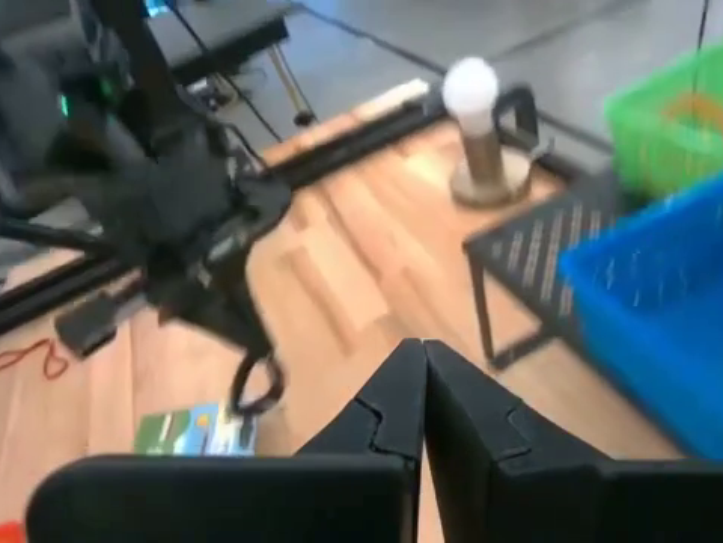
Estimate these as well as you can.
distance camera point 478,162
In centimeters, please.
55.5 cm
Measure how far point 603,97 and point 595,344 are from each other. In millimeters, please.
2495 mm
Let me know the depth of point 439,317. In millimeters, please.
464 mm
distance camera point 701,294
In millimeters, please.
232 mm
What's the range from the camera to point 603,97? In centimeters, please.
229.5 cm
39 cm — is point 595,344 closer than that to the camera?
yes
